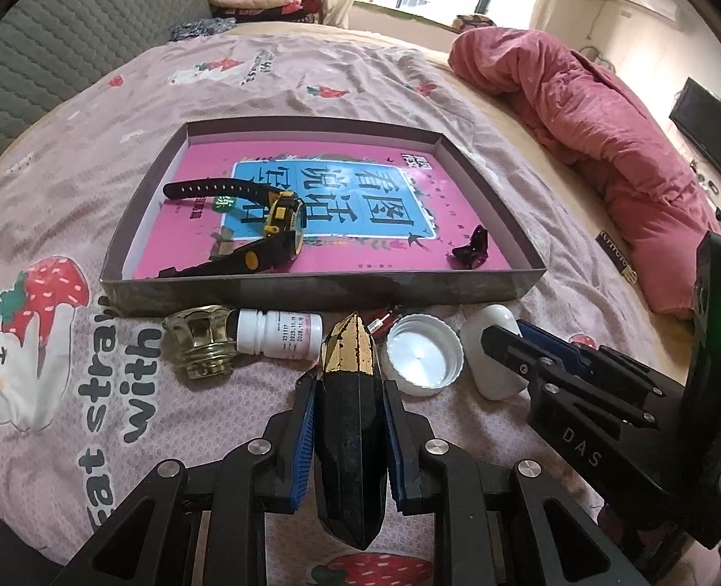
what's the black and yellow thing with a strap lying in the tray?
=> It's a wristwatch with a black strap and yellow accents.
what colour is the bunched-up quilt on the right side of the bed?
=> Pinkish red
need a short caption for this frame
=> A gripper holds a dark, gold-tipped object over a bed with a shallow tray, a watch and small containers.
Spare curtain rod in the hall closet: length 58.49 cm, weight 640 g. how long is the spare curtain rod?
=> The spare curtain rod is 58.49 cm long.
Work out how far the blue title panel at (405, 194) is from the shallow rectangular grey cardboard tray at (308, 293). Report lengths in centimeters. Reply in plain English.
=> The vector from the blue title panel at (405, 194) to the shallow rectangular grey cardboard tray at (308, 293) has a length of 16.1 cm.
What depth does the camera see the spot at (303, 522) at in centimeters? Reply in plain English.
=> From the viewpoint of this photo, the spot at (303, 522) is 11.8 cm away.
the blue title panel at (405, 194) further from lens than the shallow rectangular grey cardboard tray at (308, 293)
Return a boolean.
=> true
